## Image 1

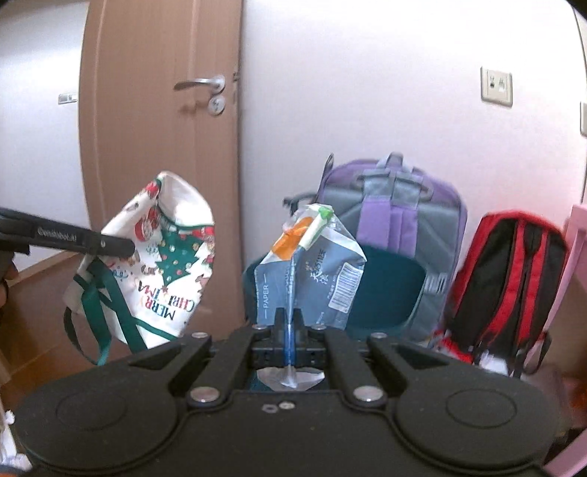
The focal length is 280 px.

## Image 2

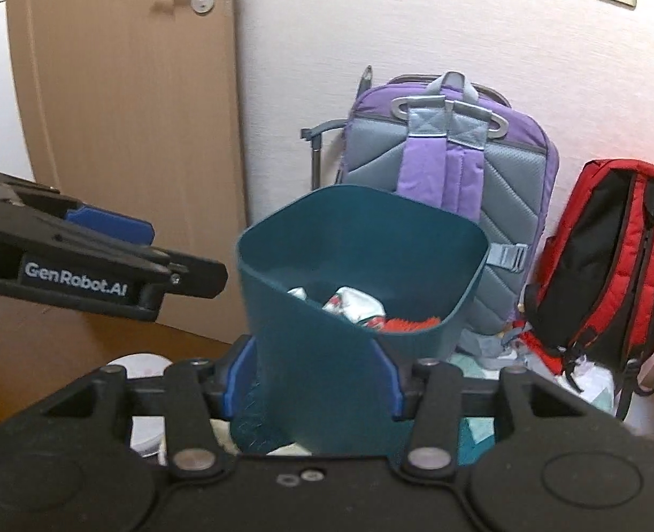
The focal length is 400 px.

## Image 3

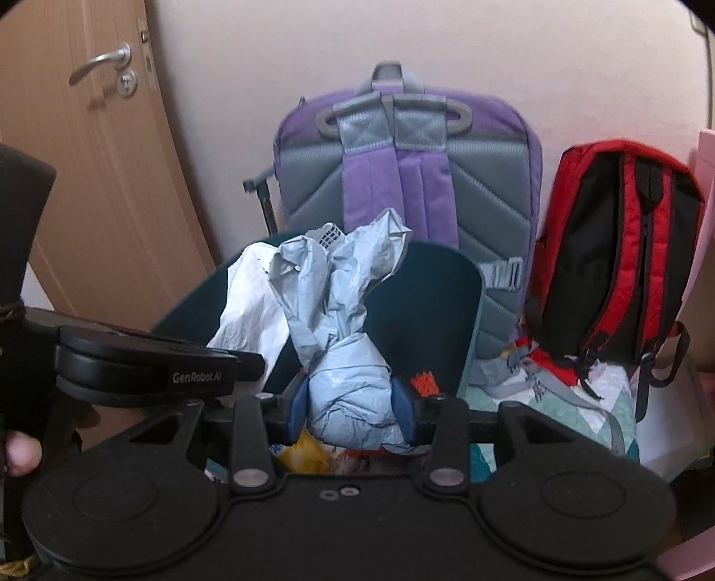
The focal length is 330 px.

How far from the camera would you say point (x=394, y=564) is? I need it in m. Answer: 0.037
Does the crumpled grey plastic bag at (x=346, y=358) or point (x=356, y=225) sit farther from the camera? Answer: point (x=356, y=225)
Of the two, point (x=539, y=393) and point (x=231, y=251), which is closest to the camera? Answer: point (x=539, y=393)
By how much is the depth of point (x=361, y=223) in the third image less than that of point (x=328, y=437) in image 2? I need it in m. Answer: 0.120
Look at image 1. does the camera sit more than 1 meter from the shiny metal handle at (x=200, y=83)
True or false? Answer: False.
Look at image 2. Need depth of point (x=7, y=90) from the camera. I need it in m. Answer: 1.526
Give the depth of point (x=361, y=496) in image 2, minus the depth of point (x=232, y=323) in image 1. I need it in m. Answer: -0.939
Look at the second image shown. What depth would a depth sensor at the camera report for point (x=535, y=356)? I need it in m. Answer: 0.603
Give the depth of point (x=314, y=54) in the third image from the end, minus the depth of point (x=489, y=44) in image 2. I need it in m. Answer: 0.090
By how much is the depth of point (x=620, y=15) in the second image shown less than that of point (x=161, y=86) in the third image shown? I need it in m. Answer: 0.110
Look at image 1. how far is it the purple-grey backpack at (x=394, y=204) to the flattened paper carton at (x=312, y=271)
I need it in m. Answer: 0.377
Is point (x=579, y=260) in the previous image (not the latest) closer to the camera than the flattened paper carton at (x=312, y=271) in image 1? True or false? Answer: False.
